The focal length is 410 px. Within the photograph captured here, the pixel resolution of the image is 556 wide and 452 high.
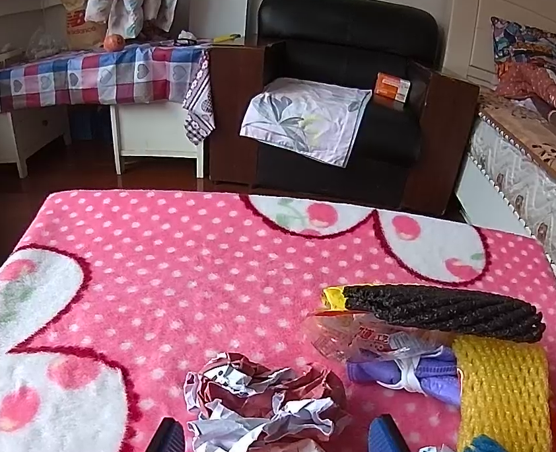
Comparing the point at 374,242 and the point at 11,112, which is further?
the point at 11,112

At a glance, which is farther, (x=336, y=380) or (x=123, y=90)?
(x=123, y=90)

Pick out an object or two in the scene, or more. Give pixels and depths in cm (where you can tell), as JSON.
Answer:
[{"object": "checked-cloth table", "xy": [85, 79], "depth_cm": 137.7}, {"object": "purple wrapper", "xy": [403, 373], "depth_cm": 21.4}, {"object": "black armchair", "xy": [354, 28], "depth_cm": 166.3}, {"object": "clear bag", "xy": [362, 337]}, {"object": "pink dotted blanket", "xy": [150, 284], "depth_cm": 28.8}]

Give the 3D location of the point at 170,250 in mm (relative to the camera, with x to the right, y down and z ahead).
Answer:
(-88, 18, 325)

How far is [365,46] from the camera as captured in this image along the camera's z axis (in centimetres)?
167.8

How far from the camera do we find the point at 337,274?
31.9cm

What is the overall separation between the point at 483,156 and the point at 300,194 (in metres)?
0.672

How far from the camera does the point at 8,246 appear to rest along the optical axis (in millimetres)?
1197

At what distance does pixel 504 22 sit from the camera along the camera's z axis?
1.525 meters

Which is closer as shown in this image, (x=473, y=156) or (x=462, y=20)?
(x=473, y=156)

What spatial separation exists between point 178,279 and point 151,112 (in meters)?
1.355

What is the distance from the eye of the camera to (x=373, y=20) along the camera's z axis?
64.93 inches

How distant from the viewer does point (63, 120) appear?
1.897 m

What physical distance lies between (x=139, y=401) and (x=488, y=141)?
1.325m

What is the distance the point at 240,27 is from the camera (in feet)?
5.973

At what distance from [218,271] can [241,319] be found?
0.053m

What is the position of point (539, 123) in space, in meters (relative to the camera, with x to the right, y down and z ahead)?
(0.852, -0.395, 1.135)

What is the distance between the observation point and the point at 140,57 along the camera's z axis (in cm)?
133.7
